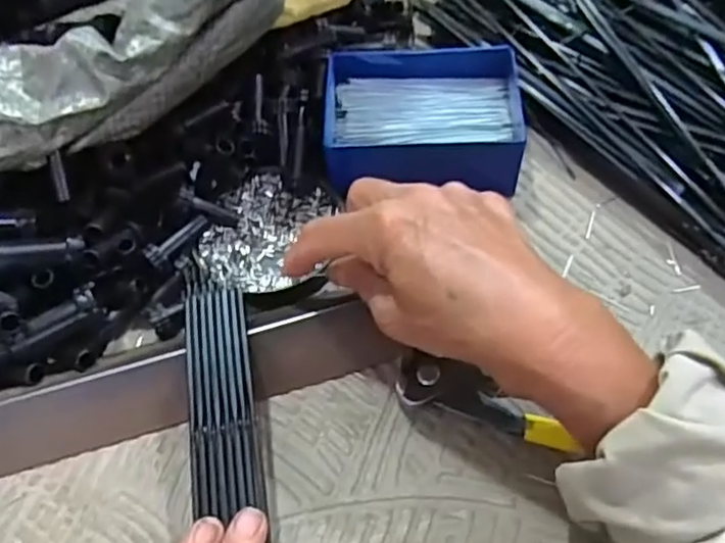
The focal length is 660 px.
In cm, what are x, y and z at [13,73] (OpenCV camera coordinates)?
(-16.5, -9.3, 31.1)

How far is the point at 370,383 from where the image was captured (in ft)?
1.070

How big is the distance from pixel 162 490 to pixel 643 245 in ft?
0.909

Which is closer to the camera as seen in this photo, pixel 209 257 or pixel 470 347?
pixel 470 347

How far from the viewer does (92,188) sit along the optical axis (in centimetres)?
35.1

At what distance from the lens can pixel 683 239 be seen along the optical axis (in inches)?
13.98

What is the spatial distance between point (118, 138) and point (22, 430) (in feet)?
0.506

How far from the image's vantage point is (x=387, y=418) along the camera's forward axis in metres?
0.315

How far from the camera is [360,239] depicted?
26.5 centimetres

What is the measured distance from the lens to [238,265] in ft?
1.181

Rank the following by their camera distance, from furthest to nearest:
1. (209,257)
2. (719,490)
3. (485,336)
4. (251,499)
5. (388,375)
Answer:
1. (209,257)
2. (388,375)
3. (251,499)
4. (485,336)
5. (719,490)

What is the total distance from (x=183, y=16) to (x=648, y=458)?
265mm

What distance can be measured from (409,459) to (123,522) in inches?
5.24

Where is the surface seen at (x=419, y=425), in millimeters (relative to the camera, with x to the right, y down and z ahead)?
(27, 73, 312)

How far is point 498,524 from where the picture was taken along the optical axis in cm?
28.7

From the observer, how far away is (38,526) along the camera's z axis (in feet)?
0.982

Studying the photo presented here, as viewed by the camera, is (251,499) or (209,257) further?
(209,257)

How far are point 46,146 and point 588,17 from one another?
1.034 feet

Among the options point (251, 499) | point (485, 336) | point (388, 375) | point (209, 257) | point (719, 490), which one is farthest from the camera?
point (209, 257)

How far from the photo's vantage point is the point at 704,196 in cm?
34.7

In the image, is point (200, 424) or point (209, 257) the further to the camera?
point (209, 257)

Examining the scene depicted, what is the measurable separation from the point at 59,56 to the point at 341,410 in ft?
0.694

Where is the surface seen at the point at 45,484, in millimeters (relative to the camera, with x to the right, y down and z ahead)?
(-149, 100, 310)
